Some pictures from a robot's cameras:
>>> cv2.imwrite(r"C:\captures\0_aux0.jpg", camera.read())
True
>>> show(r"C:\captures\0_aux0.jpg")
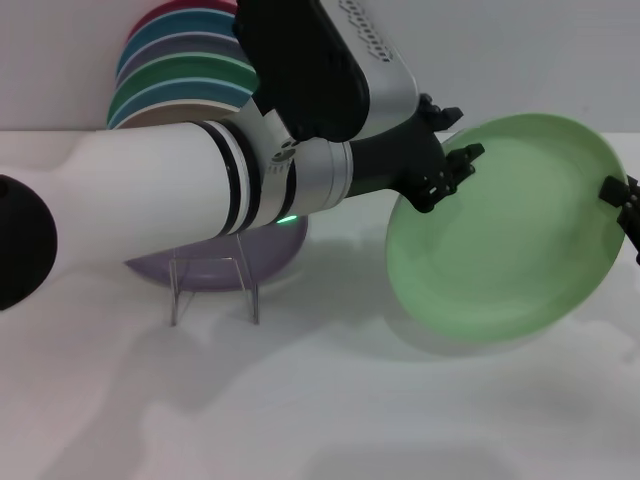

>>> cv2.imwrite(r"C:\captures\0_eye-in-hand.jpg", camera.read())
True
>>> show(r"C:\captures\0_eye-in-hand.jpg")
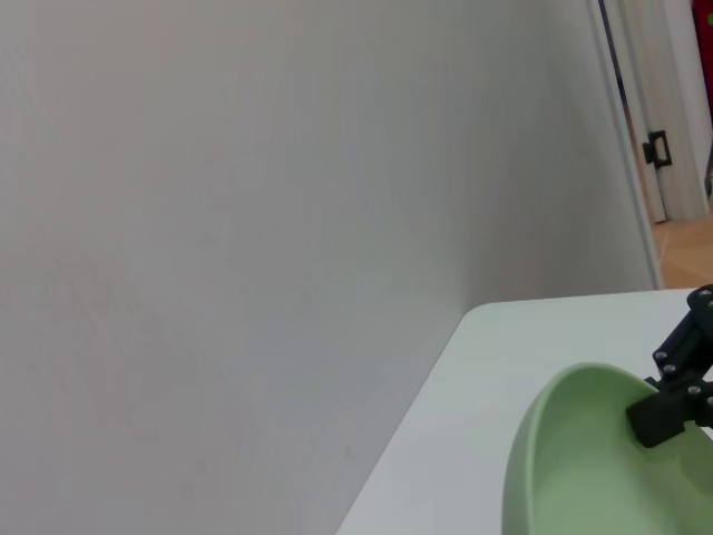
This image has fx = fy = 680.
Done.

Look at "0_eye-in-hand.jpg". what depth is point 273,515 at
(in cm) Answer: 51.0 centimeters
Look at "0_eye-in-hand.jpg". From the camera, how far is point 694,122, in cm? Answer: 301.8 centimeters
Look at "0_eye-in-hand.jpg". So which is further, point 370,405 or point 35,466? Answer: Point 370,405
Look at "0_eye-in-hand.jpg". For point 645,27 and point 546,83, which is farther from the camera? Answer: Point 645,27
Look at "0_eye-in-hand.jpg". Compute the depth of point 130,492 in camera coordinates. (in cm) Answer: 40.7 centimeters
